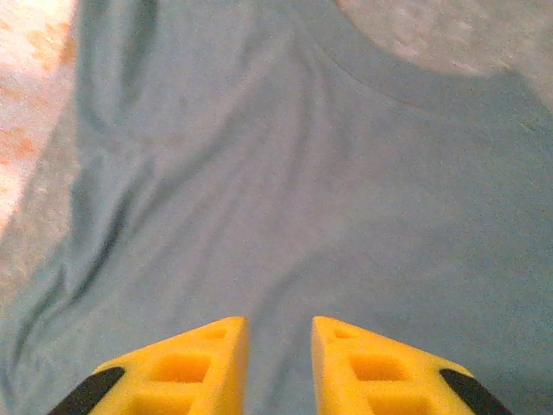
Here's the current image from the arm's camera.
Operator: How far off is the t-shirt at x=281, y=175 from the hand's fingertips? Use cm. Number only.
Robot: 17.2
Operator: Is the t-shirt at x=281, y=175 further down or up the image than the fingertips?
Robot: up
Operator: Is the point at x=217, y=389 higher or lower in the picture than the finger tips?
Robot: lower
